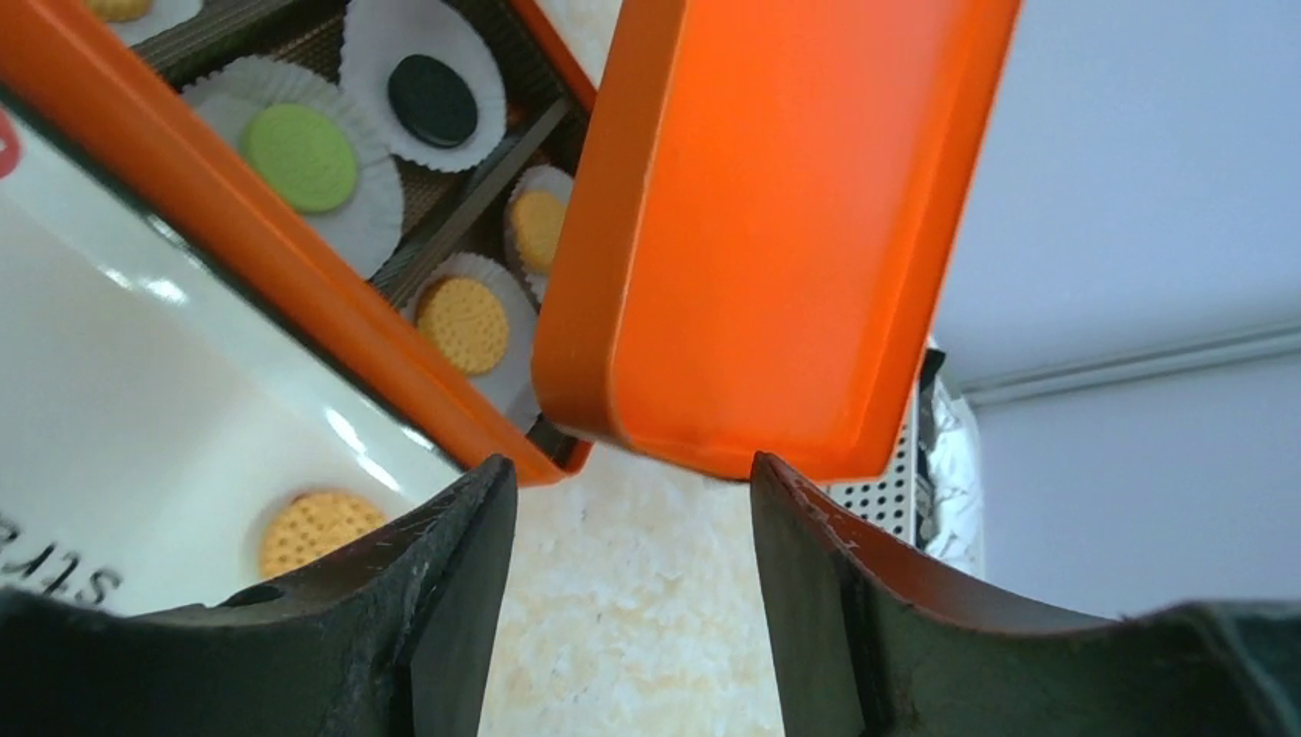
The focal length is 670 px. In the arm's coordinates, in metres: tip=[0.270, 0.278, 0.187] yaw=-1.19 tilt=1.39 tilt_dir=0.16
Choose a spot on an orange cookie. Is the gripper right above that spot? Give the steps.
Orange cookie: at (327, 518)
Where the gripper would land: (290, 544)
Gap right in the image ≈ 0.006 m
Gap up in the image ≈ 0.009 m
Image right, in the arm's axes = (cos(yaw), sin(yaw)) = (cos(-1.19), sin(-1.19)) = (0.372, -0.928)
Image up, in the arm's axes = (-sin(yaw), cos(yaw)) = (0.928, 0.372)
Move = gap right * image right + gap up * image up = 0.006 * (0.372, -0.928) + 0.009 * (0.928, 0.372) = (0.011, -0.002) m
New position = tip + move = (0.270, 0.278) + (0.011, -0.002) = (0.281, 0.276) m
Distance to move = sqrt(0.011^2 + (-0.002)^2) = 0.011 m
Lined up (within 0.02 m)? 0.011 < 0.02, so yes
